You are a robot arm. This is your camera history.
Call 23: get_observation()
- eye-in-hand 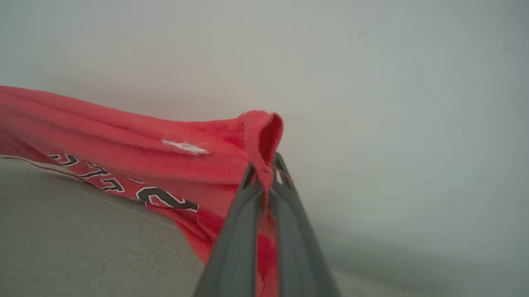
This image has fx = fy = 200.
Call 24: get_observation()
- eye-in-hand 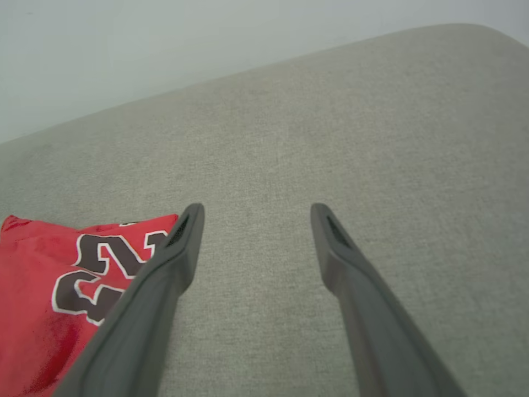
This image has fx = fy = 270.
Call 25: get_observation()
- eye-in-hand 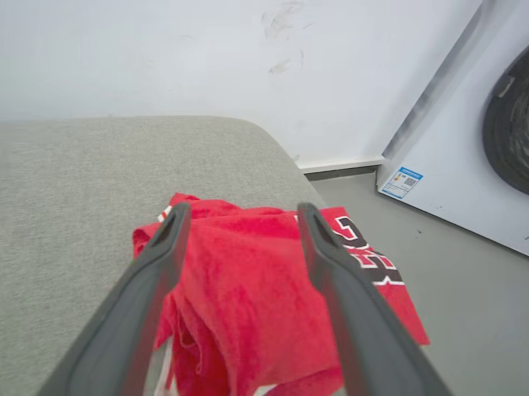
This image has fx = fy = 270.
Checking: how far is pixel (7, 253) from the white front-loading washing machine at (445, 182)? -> 1097 millimeters
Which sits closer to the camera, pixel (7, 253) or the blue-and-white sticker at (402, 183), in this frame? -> pixel (7, 253)
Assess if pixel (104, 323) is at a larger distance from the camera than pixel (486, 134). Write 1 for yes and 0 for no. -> 0
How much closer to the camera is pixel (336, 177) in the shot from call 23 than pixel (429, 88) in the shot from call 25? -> 554 millimeters
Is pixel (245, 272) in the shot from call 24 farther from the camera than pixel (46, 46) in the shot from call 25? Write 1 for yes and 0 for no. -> 0
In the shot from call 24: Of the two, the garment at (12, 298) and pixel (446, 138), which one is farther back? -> pixel (446, 138)
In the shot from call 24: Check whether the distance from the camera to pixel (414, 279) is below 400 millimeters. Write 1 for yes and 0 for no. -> 1
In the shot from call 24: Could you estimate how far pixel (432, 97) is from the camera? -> 280 millimeters
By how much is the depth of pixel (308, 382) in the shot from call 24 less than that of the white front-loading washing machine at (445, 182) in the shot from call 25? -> 771 millimeters
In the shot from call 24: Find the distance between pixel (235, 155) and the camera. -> 286 millimeters
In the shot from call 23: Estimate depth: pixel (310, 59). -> 206 millimeters
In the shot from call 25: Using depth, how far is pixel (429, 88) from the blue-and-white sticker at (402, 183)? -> 311 millimeters
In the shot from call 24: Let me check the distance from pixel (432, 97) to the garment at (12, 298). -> 422 millimeters
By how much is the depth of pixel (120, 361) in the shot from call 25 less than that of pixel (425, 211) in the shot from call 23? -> 226 millimeters
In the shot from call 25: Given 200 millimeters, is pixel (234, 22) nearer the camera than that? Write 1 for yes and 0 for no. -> 0
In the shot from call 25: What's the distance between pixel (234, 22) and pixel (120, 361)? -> 557 millimeters
